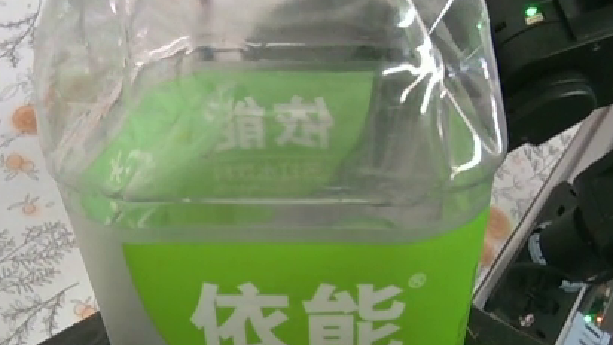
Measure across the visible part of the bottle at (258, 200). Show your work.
Real span ≈ 5.1 cm
Opposite edges: (64, 200), (488, 200)
Span in the image = 488 - 64 = 424 px
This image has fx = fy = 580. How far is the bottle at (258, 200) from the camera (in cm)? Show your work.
Depth = focal length · real span / span in the image = 580 · 5.1 / 424 = 7.0 cm
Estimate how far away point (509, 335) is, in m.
0.094
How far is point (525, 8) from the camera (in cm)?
25.5
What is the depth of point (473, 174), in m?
0.068
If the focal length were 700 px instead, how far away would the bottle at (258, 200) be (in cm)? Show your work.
Depth = focal length · real span / span in the image = 700 · 5.1 / 424 = 8.4 cm
